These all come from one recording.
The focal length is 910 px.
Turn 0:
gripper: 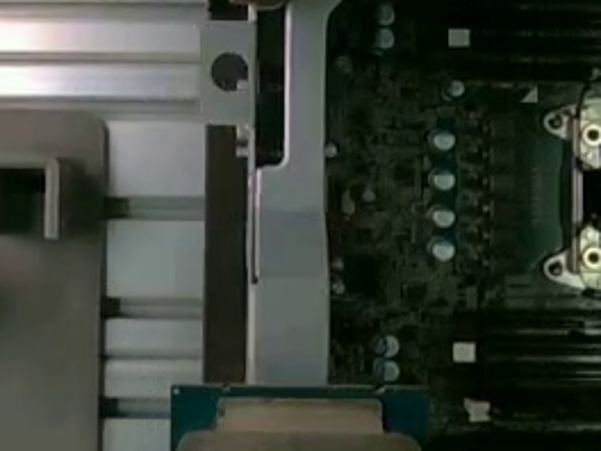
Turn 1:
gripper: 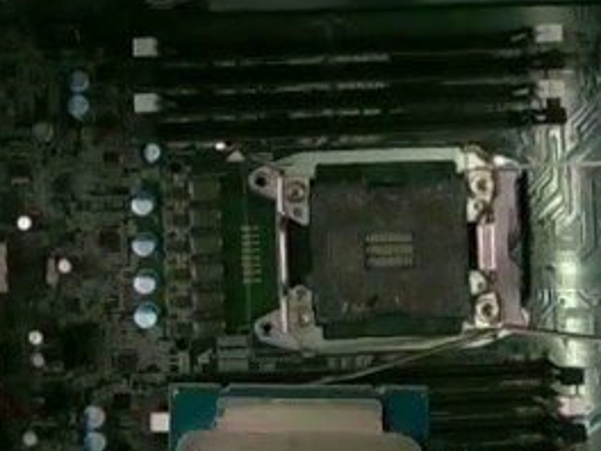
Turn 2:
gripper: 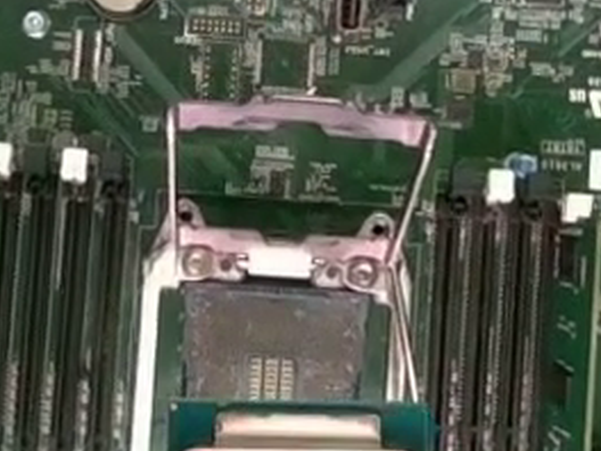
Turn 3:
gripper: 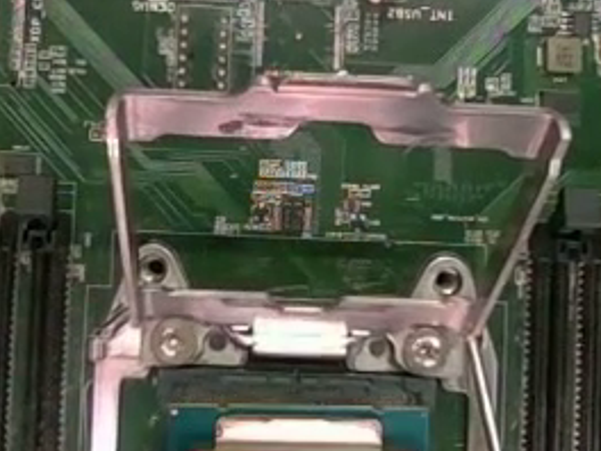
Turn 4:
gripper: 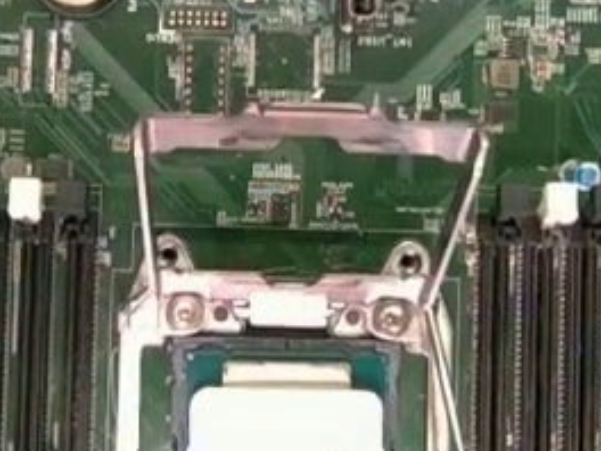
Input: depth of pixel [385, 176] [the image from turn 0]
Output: 34.6 centimetres.
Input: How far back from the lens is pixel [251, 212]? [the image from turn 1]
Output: 34.0 centimetres.
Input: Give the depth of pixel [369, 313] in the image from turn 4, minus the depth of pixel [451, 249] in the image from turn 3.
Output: 3.1 centimetres.
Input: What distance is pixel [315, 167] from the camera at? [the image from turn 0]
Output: 20.9 centimetres.
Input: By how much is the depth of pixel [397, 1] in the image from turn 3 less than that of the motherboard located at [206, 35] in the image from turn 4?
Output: 3.4 centimetres.
